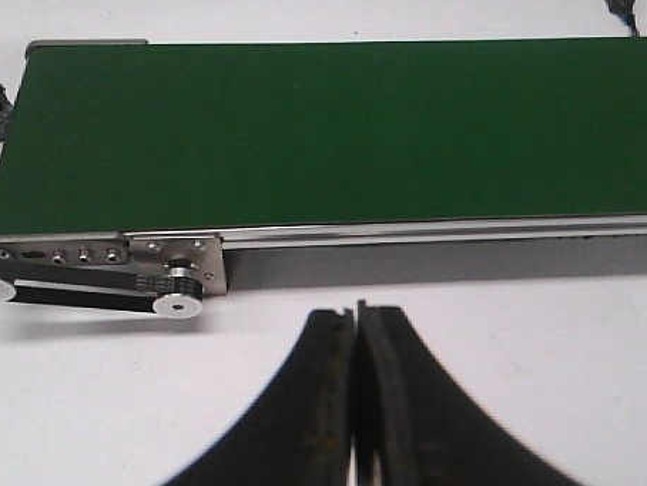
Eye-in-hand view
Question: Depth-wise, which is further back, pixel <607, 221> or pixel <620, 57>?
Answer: Pixel <620, 57>.

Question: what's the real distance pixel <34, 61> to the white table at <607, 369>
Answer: Around 408 mm.

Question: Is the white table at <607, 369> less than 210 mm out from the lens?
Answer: No.

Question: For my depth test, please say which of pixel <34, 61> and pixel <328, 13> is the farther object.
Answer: Pixel <328, 13>.

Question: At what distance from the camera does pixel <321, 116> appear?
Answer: Around 435 mm.

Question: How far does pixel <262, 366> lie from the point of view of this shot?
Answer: Around 422 mm.

